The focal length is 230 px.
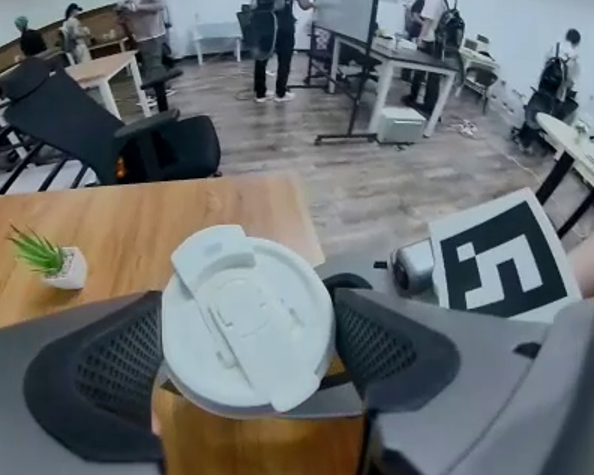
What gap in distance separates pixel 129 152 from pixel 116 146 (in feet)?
0.310

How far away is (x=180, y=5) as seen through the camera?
2153 millimetres

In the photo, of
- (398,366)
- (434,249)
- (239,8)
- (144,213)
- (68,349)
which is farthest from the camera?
(239,8)

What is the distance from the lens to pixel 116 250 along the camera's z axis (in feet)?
0.959

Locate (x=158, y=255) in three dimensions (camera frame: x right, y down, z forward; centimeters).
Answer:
(-20.4, 3.5, 30.4)

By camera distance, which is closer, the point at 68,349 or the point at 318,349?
the point at 68,349

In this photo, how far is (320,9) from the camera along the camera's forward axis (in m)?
1.529

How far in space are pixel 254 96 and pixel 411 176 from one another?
6.197ft

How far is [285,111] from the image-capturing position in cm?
207.1

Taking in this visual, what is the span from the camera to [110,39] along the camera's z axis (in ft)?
7.018

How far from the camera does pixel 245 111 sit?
2.024m

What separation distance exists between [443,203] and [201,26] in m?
4.354

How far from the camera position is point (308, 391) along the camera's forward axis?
3.40 inches

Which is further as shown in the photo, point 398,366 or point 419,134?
point 419,134

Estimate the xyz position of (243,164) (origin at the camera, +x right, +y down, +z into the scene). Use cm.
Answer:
(-38.4, -53.4, 155.9)

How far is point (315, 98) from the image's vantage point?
2326 millimetres

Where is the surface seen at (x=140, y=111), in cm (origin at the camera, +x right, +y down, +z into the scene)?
(-174.7, -137.0, 188.0)

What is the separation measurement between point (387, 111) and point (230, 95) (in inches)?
70.08

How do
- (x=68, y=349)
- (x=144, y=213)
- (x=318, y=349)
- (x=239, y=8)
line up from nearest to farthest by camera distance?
1. (x=68, y=349)
2. (x=318, y=349)
3. (x=144, y=213)
4. (x=239, y=8)

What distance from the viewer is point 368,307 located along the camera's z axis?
3.21 inches

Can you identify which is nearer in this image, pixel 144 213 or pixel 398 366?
pixel 398 366

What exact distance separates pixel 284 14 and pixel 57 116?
2013 millimetres

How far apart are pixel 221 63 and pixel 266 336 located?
4345 mm
